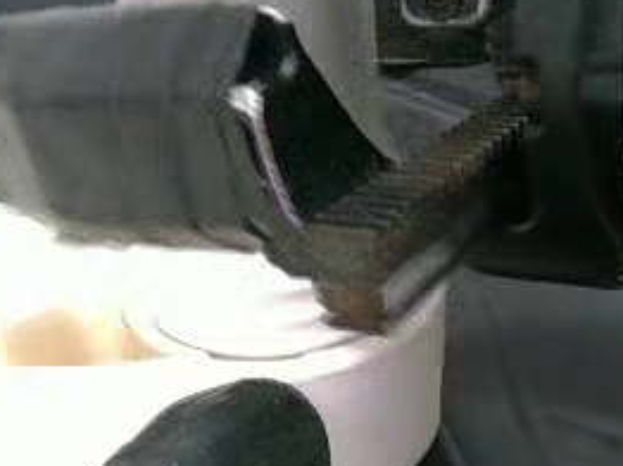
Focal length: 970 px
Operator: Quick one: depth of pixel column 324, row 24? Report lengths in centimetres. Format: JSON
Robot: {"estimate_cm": 11.0}
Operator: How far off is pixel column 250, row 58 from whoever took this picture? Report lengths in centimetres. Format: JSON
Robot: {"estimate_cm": 9.4}
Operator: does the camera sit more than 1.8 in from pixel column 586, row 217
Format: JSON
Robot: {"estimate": true}
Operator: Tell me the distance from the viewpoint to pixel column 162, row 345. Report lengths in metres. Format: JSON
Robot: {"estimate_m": 0.148}
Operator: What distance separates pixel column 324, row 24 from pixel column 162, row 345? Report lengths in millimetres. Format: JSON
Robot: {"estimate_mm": 59}
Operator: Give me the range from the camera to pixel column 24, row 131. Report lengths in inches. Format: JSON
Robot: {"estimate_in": 4.3}
